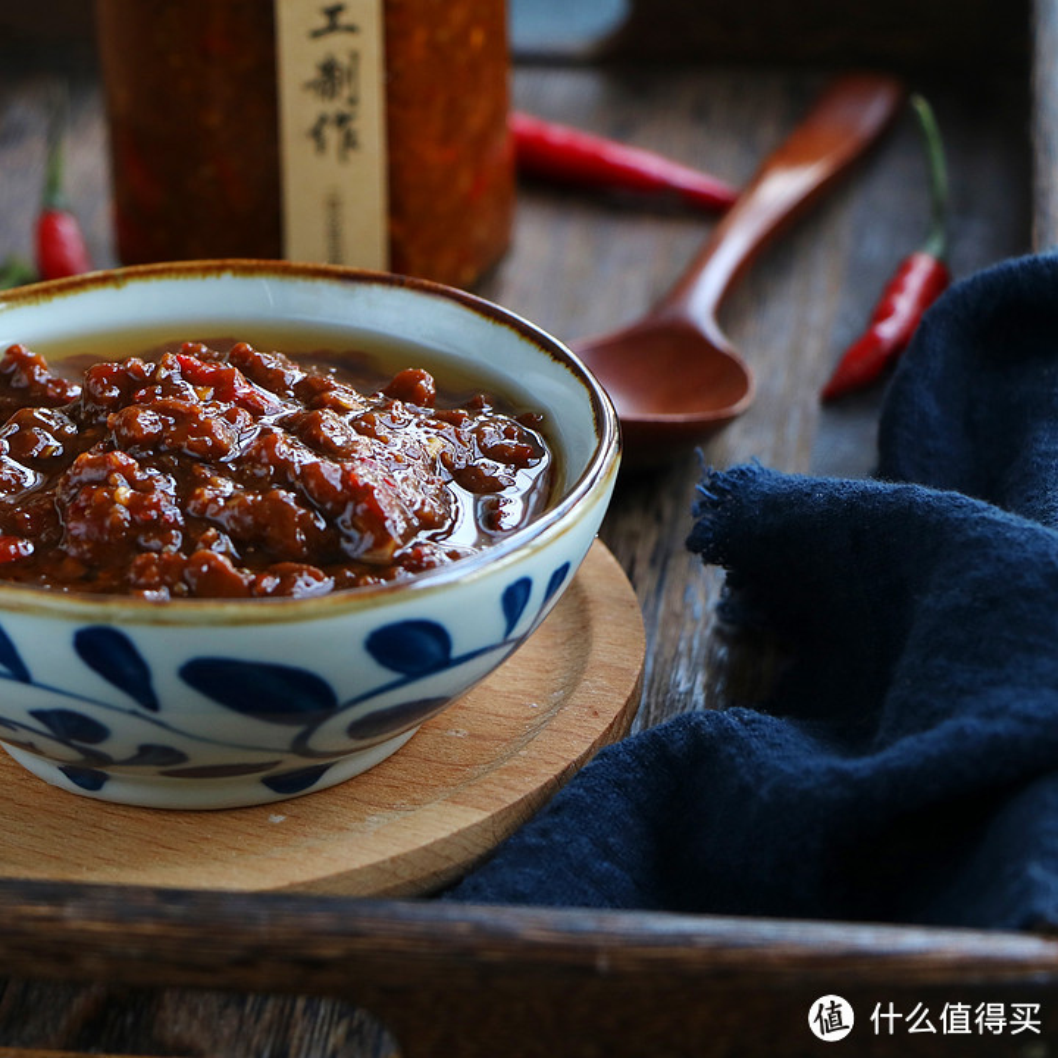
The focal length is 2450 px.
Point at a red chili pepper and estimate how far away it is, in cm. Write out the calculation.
Location: (901, 285)
Edge pixels: (854, 391), (936, 121)
Size in the image = √((936 - 854)² + (391 - 121)²) = 282 px
Actual size ≈ 5.6 cm
Depth = focal length × actual size / size in the image = 2450 × 5.6 / 282 = 48.7 cm
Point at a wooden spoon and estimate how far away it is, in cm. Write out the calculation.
Location: (682, 326)
Edge pixels: (625, 460), (866, 77)
Size in the image = √((866 - 625)² + (460 - 77)²) = 453 px
Actual size ≈ 8.9 cm
Depth = focal length × actual size / size in the image = 2450 × 8.9 / 453 = 48.1 cm
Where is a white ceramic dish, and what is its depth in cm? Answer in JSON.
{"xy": [165, 656], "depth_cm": 31.8}
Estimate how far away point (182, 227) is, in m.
0.497
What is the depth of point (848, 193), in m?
0.559
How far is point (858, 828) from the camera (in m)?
0.333
